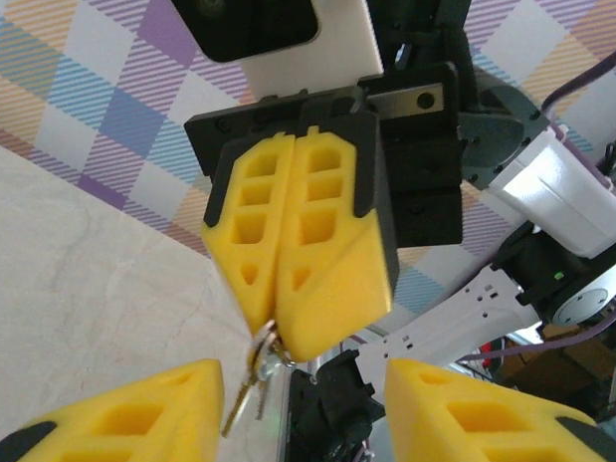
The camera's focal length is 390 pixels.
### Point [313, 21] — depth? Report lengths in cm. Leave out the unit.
12.4

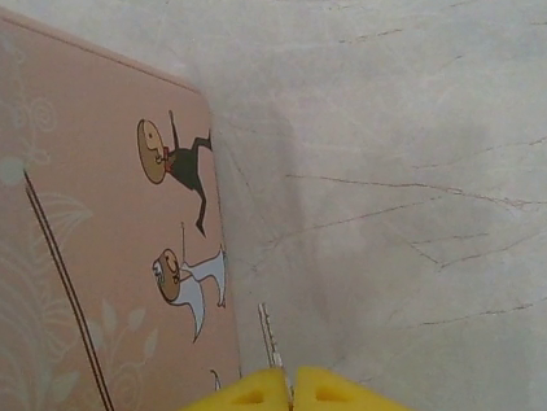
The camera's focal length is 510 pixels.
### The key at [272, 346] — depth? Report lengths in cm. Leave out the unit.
13.1

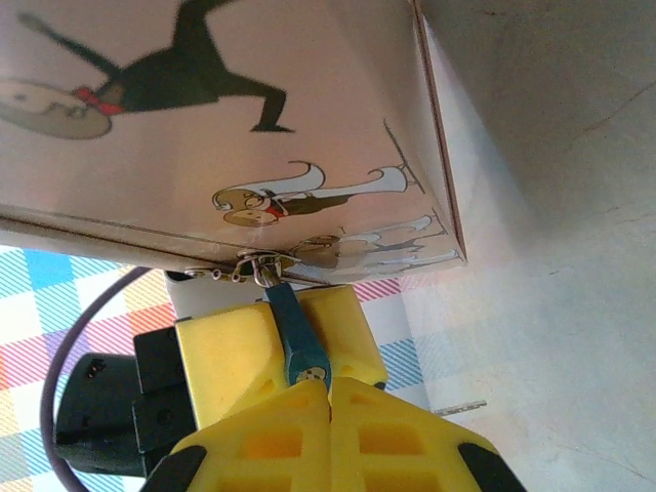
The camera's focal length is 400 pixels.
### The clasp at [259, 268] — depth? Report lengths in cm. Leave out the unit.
12.4

